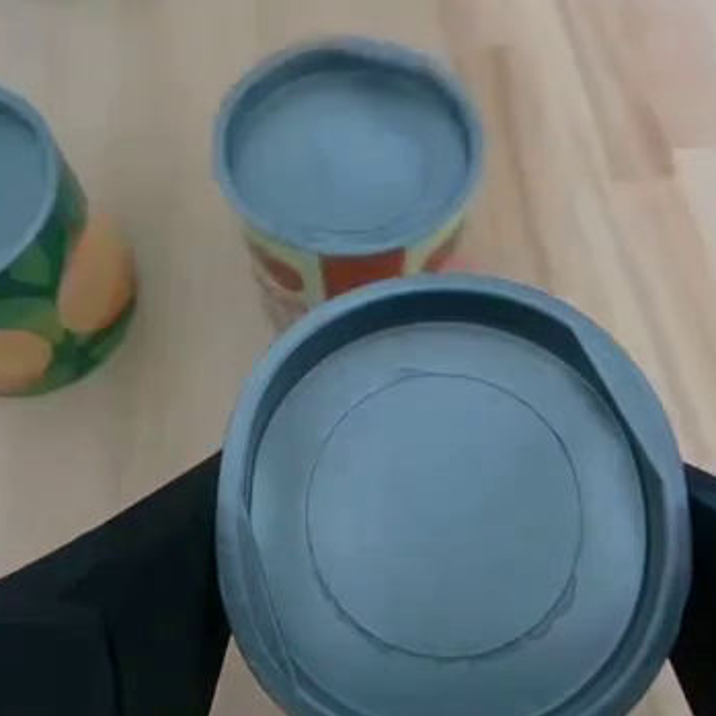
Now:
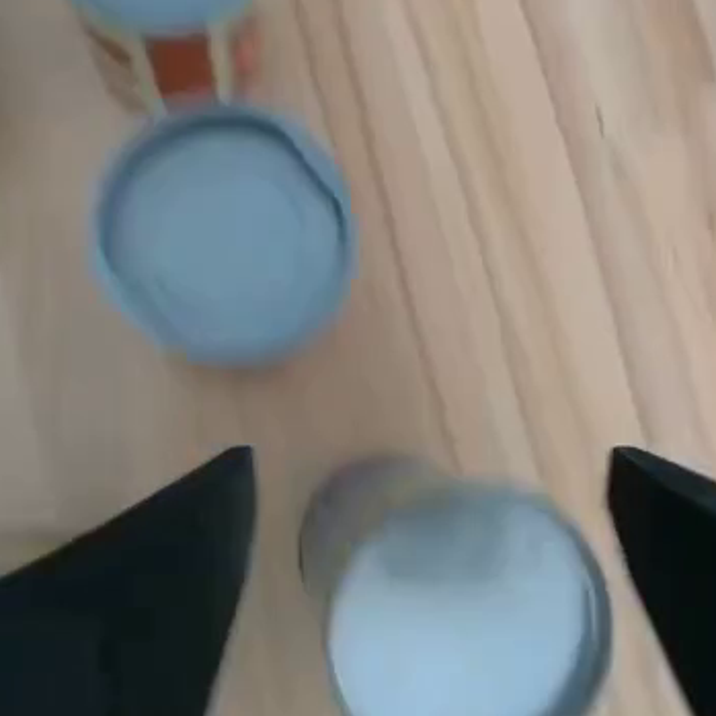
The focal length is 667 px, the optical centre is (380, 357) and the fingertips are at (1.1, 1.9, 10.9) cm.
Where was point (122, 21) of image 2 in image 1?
[296, 239]
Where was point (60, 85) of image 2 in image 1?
[217, 311]
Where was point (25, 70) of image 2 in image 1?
[183, 295]
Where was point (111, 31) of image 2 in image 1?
[282, 251]
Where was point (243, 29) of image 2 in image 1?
[442, 247]
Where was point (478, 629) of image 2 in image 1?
out of view
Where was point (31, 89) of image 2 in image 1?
[185, 314]
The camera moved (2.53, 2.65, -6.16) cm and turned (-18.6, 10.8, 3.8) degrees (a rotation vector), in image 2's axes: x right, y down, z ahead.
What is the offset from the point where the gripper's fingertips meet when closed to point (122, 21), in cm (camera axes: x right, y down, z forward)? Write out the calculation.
In image 1: (296, 239)
Lens distortion: small, but there's too little parallax to triangulate reliably
Depth: about 19.3 cm
Right of the camera: about -7.6 cm
Down from the camera: about -9.8 cm
From the fingertips = (right, down, depth) - fingertips = (-7.6, -9.8, 19.3) - (1.1, 1.9, 10.9) = (-8.7, -11.7, 8.4) cm
Would closing now pinch that exact spot? no
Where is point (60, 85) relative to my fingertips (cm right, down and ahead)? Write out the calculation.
In image 1: (217, 311)
Lens distortion: small, but there's too little parallax to triangulate reliably
Depth: about 25.9 cm
Right of the camera: about -12.6 cm
Down from the camera: about -10.7 cm
From the fingertips = (right, down, depth) - fingertips = (-12.6, -10.7, 25.9) - (1.1, 1.9, 10.9) = (-13.7, -12.6, 15.0) cm
Would closing now pinch that exact spot? no
